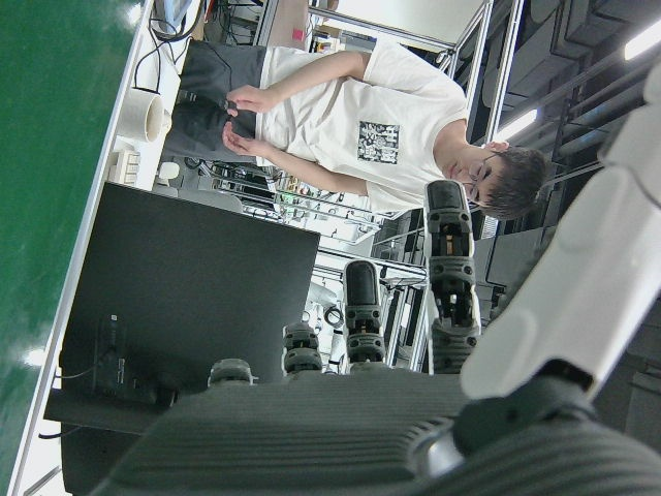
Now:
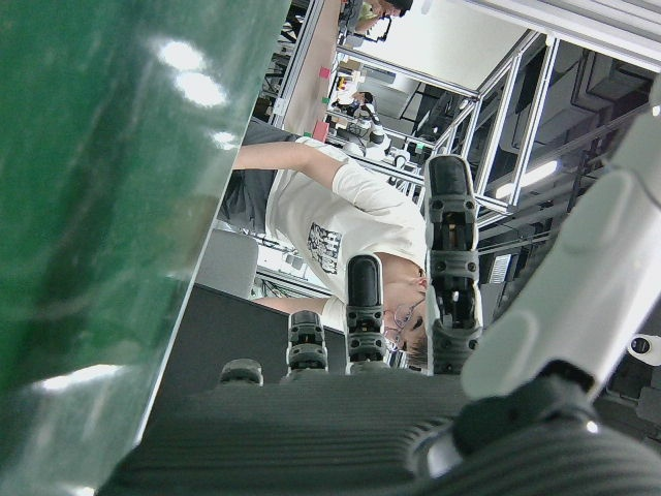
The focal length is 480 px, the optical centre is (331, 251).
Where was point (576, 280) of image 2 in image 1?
moved
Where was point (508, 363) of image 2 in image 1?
on the gripper
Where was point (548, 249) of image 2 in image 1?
on the gripper
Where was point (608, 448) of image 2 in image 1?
on the gripper
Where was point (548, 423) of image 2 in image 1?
on the gripper
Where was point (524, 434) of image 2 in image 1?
on the gripper
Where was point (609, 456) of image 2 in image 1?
on the gripper
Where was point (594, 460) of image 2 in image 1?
on the gripper
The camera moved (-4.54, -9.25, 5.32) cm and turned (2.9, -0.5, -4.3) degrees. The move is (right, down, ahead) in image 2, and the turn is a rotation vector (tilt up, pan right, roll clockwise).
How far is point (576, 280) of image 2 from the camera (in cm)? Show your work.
Match in image 1: it moved, so can't triangulate
Depth ≈ 8.0 cm
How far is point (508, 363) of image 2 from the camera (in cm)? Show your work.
Match in image 1: it moves with the camera, so can't triangulate
Depth ≈ 8.2 cm
